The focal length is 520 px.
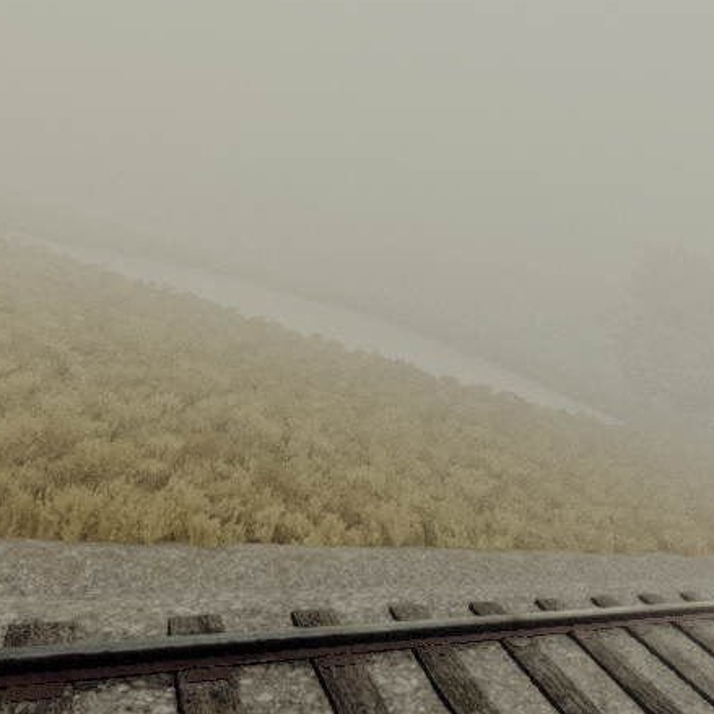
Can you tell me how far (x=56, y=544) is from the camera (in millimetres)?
5473

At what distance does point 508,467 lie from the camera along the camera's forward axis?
13.4 meters

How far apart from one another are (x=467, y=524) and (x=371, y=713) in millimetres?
4952

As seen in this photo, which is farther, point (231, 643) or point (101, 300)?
point (101, 300)

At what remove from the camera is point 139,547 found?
575cm

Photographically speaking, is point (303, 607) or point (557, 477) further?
point (557, 477)

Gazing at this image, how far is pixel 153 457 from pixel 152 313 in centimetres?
1053

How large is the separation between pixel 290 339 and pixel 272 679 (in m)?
17.3

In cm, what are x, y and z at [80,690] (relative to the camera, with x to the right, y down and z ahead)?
(-180, 217, 387)

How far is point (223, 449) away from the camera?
8883 mm

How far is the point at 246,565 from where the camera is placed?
5940 millimetres

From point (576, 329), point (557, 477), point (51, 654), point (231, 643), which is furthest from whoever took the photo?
point (576, 329)

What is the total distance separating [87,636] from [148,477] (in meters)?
3.75

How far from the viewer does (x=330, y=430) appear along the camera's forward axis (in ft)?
39.0

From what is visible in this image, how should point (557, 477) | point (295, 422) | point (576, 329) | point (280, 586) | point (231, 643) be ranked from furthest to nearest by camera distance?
point (576, 329), point (557, 477), point (295, 422), point (280, 586), point (231, 643)

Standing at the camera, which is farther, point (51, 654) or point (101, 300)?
point (101, 300)

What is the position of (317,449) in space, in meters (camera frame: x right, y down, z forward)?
(-0.72, 1.76, 10.55)

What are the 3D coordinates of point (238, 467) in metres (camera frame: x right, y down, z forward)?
(-1.84, 1.70, 8.66)

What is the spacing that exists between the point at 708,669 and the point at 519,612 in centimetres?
242

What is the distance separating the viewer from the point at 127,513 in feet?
20.4

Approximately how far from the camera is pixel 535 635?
587 cm

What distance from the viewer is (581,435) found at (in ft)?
71.0
